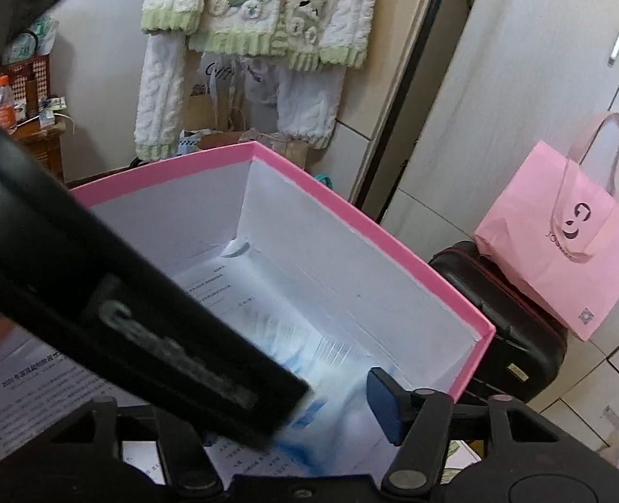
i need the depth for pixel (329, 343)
I'd say 26.3 centimeters.
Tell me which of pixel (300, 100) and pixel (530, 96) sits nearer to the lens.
Closer: pixel (530, 96)
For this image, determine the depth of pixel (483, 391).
That's 63.2 centimeters.
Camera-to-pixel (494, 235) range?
Depth: 61.7 centimeters.
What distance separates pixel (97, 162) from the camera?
Approximately 124.8 centimeters.
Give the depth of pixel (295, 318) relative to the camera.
Maybe 27.6 centimeters.
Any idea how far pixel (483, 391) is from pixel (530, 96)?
Roughly 62.5 centimeters in a straight line.
